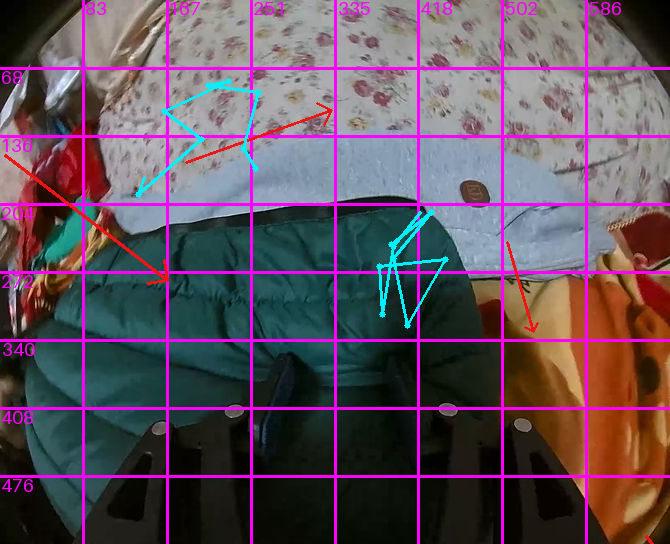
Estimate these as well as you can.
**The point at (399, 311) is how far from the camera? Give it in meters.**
0.125 m

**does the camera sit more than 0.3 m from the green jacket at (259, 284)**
no

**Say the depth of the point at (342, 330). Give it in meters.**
0.125 m

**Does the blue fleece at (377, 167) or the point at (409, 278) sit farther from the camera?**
the blue fleece at (377, 167)

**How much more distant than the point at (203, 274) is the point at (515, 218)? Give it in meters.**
0.025 m

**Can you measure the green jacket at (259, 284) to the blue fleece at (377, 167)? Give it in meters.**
0.177 m

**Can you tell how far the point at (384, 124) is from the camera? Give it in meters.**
0.255 m

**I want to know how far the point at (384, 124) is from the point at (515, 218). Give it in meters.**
0.183 m

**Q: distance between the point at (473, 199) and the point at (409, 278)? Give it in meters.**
0.134 m

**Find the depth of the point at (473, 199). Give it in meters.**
0.200 m

